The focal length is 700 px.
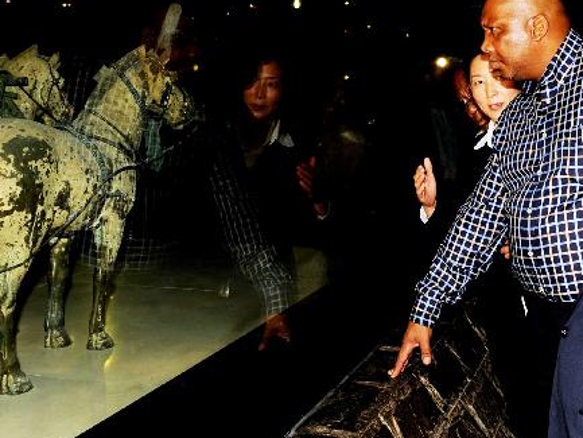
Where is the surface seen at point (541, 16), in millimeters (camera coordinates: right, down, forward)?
(985, -794, 2696)

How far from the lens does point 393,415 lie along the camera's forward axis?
127 inches

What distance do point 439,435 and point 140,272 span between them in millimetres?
3225

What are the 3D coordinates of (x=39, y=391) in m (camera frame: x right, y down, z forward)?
(-1.31, 0.90, 3.73)

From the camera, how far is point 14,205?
10.8 feet

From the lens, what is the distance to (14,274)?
357cm

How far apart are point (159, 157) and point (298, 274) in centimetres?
199

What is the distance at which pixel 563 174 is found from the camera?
2.49 m

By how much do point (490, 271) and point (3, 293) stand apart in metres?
3.61

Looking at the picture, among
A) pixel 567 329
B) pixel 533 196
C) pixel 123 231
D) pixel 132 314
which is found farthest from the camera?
pixel 132 314

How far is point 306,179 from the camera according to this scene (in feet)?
15.6

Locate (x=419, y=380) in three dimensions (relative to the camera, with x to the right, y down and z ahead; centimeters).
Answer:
(65, 82, 354)

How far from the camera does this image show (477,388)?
396cm

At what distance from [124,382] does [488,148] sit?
239cm

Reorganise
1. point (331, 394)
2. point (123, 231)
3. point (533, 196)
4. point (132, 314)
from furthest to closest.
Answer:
point (132, 314) → point (123, 231) → point (331, 394) → point (533, 196)

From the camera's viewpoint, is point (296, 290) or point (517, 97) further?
point (296, 290)

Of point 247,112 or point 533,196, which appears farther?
point 247,112

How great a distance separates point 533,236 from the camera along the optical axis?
2537mm

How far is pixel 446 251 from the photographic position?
3.03 metres

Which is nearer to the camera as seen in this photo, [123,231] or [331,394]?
[331,394]

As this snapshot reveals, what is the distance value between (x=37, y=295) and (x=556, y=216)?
4049mm

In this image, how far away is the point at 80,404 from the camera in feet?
11.8

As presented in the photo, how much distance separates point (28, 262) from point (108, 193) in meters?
0.62
